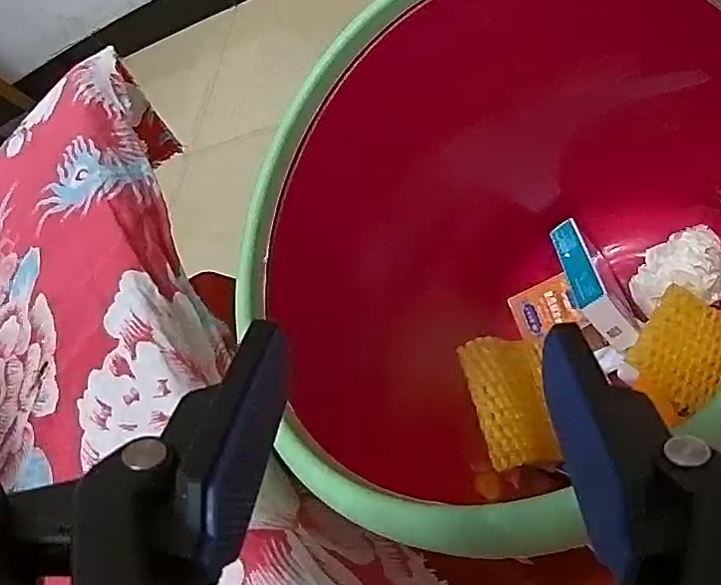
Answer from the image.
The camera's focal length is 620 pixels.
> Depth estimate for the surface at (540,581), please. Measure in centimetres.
30.1cm
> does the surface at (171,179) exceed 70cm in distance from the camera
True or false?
true
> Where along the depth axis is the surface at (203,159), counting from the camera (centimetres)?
124.9cm
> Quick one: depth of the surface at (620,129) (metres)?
0.316m
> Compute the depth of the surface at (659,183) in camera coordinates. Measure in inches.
13.8in
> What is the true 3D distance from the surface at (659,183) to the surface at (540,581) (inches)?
9.9in
